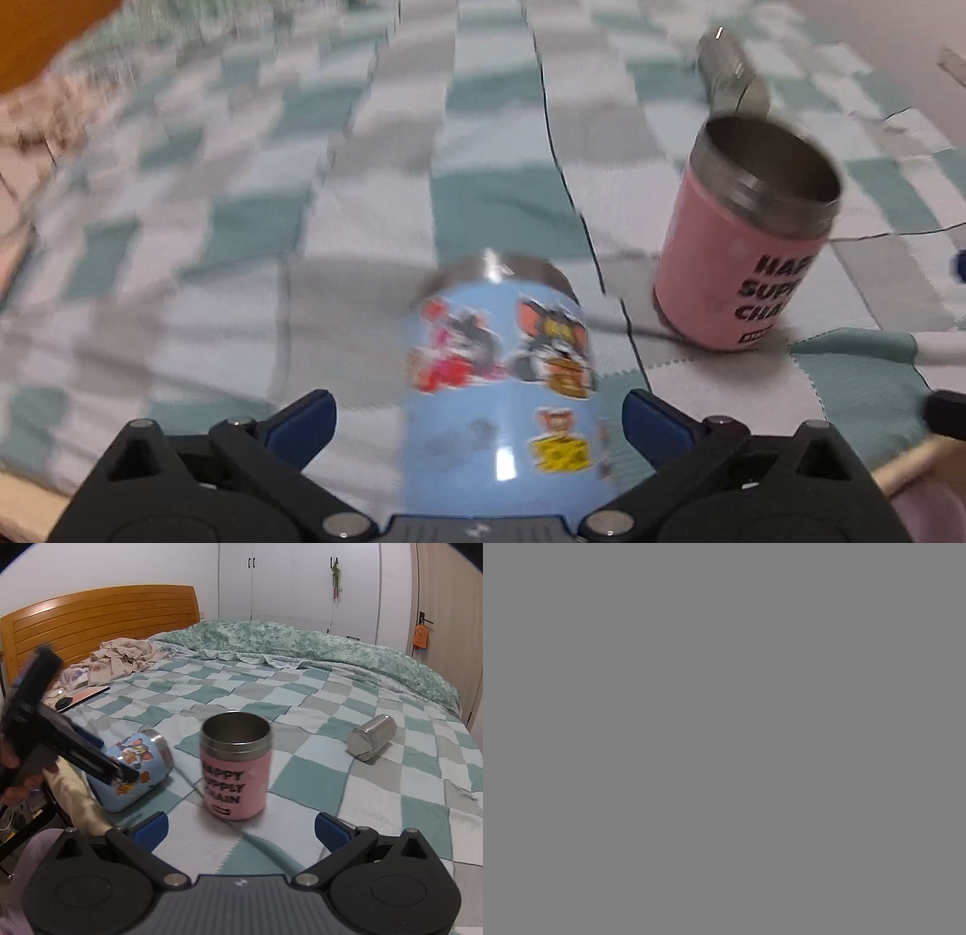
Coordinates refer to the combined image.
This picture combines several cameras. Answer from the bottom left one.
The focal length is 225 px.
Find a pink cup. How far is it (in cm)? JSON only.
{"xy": [235, 766], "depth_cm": 22.0}
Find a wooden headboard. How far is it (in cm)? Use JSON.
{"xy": [100, 621], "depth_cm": 109.3}
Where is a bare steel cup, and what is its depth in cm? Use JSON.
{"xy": [371, 737], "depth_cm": 36.2}
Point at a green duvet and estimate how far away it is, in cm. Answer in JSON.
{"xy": [302, 643], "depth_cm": 96.2}
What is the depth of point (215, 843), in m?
0.243
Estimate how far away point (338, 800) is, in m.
0.297
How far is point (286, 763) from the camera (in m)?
0.371
